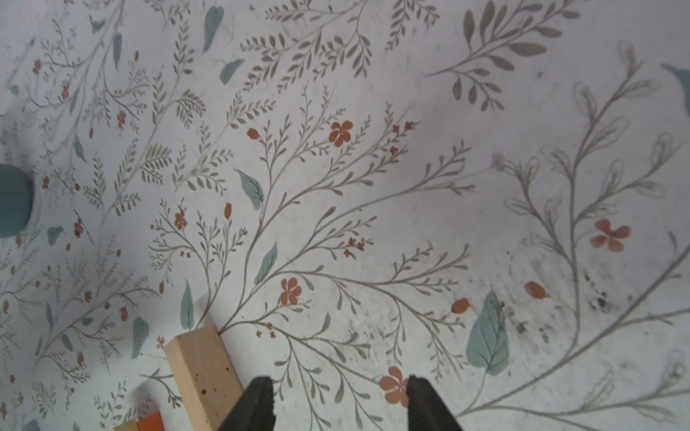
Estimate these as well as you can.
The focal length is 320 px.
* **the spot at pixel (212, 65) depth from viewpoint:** 22.5 cm
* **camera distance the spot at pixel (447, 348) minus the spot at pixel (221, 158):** -6.9 cm
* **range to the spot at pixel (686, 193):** 11.6 cm
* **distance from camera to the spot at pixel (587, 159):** 12.9 cm
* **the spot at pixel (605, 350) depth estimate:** 12.4 cm
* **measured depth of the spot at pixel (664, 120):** 11.9 cm
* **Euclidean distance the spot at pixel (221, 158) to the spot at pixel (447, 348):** 17.6 cm
